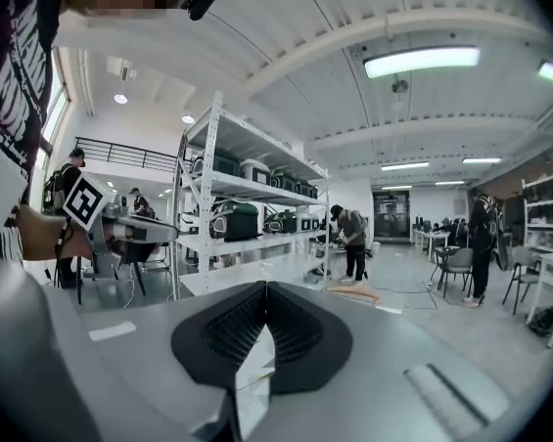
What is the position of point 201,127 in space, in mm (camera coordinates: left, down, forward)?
(551, -681, 885)

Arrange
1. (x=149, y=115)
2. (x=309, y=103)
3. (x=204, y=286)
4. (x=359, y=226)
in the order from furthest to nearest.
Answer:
(x=149, y=115), (x=359, y=226), (x=309, y=103), (x=204, y=286)

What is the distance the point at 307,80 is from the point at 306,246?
2521 mm

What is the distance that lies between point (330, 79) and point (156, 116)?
23.177ft

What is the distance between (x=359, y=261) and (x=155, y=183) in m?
7.733

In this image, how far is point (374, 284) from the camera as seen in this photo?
235.9 cm

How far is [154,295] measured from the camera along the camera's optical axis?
129.7 cm

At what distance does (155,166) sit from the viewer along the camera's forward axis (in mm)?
4928

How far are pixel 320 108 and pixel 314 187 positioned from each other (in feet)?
4.184

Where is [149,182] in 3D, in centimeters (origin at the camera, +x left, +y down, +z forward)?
(547.8, -159.0, 499.3)

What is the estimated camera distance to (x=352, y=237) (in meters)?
2.448

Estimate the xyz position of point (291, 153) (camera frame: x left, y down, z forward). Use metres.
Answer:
(-0.149, -0.670, 1.365)

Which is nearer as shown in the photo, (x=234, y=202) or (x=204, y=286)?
(x=204, y=286)

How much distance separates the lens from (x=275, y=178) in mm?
1366

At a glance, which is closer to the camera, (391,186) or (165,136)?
(391,186)

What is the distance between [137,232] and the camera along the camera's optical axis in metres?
0.181

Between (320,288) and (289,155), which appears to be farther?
(320,288)

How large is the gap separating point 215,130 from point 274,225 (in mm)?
1098

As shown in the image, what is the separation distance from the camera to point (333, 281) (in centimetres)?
263.1

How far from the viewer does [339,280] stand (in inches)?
104.37

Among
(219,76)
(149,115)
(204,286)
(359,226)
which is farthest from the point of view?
(149,115)

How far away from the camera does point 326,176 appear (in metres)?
2.151

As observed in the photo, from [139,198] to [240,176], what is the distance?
350.1 centimetres
